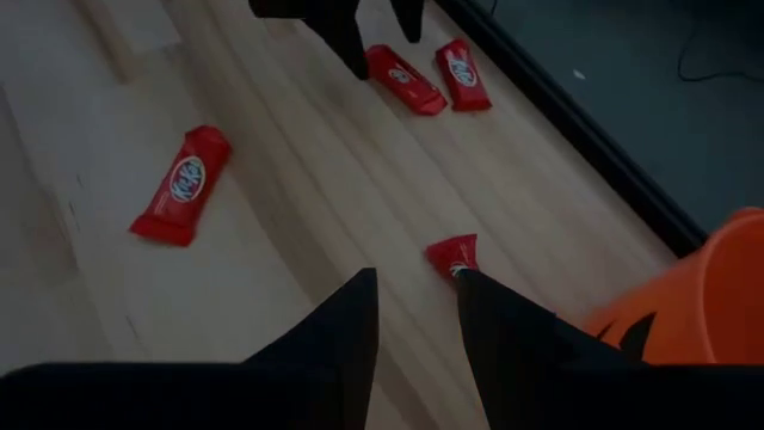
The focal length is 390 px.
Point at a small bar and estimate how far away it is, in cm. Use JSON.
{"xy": [454, 253], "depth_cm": 27.2}
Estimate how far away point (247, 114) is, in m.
0.314
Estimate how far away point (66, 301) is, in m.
0.234
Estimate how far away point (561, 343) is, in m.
0.064
